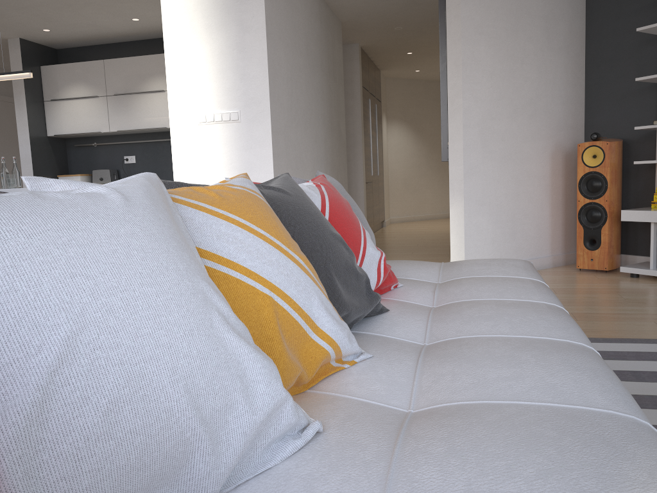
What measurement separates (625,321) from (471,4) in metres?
2.45

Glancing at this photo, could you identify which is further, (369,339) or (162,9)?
(162,9)

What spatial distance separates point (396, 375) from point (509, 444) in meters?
0.37

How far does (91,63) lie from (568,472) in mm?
6804

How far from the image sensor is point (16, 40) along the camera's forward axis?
6.24 m

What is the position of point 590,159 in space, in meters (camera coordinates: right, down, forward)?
(2.03, -0.67, 4.40)

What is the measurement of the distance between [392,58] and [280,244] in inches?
302

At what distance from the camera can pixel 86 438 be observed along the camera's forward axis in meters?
0.55

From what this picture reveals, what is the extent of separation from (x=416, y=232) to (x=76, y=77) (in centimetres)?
484

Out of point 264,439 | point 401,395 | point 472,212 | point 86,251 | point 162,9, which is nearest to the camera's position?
point 86,251

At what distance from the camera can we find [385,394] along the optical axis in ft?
3.48

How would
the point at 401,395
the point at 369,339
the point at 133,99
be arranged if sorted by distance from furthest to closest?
the point at 133,99
the point at 369,339
the point at 401,395

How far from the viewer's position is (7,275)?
0.57m

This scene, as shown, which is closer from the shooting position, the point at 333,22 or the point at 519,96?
the point at 519,96

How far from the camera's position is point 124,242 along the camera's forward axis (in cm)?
68

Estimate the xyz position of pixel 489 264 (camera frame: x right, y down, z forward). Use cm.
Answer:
(67, 7, 236)

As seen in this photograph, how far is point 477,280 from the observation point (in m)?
2.03

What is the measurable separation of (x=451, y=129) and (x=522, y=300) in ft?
8.95

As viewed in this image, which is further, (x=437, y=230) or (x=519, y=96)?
(x=437, y=230)

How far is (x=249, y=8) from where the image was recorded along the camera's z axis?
3.78 metres

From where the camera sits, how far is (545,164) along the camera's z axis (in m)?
4.65

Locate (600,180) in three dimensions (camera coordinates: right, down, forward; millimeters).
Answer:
(2088, -504, 4363)

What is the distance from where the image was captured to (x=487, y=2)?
13.7ft
